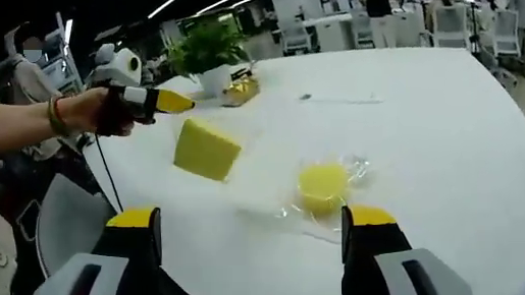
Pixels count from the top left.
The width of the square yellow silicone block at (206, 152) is 80 millimetres.
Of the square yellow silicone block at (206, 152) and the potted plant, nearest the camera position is the square yellow silicone block.
